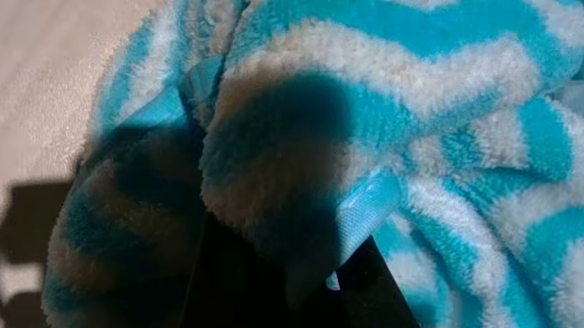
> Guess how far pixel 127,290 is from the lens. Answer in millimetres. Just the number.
103
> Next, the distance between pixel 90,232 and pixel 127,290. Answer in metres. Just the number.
0.015
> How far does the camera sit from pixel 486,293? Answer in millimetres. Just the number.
122
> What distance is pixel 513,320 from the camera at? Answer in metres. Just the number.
0.124
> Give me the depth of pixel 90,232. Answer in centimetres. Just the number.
10.1
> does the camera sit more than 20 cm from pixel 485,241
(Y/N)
N
